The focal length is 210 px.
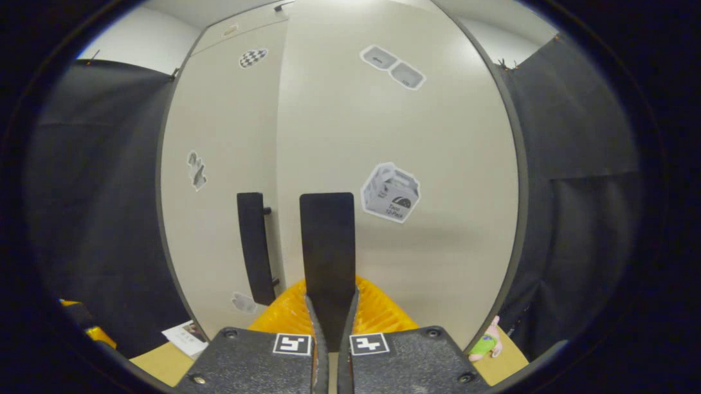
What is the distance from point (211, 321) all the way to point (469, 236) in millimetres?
430

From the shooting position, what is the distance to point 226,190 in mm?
218

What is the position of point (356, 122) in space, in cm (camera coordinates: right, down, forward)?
(0.6, -6.7, 15.3)

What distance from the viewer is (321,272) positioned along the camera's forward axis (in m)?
0.113

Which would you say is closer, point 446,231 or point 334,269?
point 334,269

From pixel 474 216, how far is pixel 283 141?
0.579ft

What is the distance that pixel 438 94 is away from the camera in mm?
147

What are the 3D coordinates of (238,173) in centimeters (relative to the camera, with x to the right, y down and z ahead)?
(-13.0, -3.1, 21.5)

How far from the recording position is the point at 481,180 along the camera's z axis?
5.93 inches

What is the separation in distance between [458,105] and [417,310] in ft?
0.710

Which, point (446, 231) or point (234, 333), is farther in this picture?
point (446, 231)

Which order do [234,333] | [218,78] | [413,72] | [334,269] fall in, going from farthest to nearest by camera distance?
[218,78] → [413,72] → [334,269] → [234,333]

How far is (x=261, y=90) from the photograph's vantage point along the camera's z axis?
209 millimetres

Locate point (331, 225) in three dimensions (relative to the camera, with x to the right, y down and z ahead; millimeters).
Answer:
(-10, 18, 114)

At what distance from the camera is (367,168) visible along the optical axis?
0.156 m

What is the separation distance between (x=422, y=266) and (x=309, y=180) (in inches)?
4.93

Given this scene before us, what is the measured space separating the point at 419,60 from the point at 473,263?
0.216 meters

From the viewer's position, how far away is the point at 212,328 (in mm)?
250

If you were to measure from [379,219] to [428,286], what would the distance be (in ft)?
0.285

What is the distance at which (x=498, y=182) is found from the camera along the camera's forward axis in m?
0.149

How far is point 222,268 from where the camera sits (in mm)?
228

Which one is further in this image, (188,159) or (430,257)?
(188,159)

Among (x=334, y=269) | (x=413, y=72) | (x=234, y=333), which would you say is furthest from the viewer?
(x=413, y=72)
